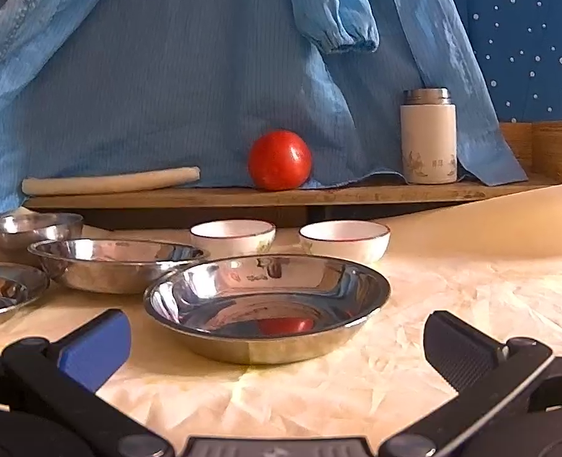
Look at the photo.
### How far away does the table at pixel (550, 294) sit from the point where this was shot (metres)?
0.316 metres

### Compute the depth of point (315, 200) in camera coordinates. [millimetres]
492 millimetres

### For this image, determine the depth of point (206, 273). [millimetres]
357 millimetres

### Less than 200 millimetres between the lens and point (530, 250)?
nope

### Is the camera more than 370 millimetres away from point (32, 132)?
yep

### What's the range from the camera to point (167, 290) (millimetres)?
321 millimetres

